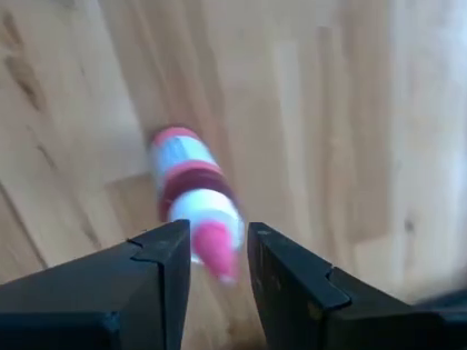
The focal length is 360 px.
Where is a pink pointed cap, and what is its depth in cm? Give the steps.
Position in the image: (212, 249)
Opposite edges: (205, 263), (231, 242)
Span in pixels = sqrt((231 - 205)^2 + (263 - 242)^2) = 33 px
True span: about 1.2 cm
Distance from the camera = focal length * true span / span in pixels = 360 * 1.2 / 33 = 13.1 cm
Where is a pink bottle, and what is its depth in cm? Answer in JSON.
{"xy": [196, 196], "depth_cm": 14.1}
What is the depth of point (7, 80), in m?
0.19
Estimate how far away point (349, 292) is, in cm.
6.4
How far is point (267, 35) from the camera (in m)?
0.20
